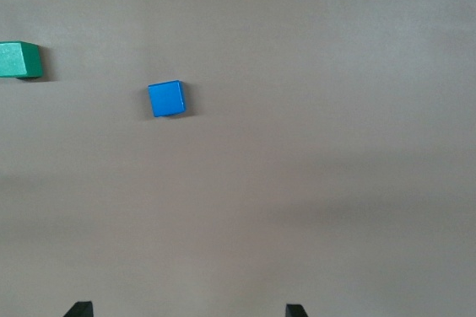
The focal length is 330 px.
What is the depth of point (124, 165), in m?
0.60
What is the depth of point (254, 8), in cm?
51.7
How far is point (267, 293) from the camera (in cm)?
68.9
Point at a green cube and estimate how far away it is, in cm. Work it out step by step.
Position in the image: (16, 58)
Edge pixels: (16, 41), (16, 77)
Apparent size = 77 - 41 = 36 px
True size ≈ 5.1 cm
Distance = focal length * true size / apparent size = 330 * 5.1 / 36 = 46.7 cm
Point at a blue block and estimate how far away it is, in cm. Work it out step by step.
Position in the image: (166, 94)
Edge pixels: (151, 101), (183, 96)
Apparent size = sqrt((183 - 151)^2 + (101 - 96)^2) = 32 px
True size ≈ 5.3 cm
Distance = focal length * true size / apparent size = 330 * 5.3 / 32 = 54.7 cm
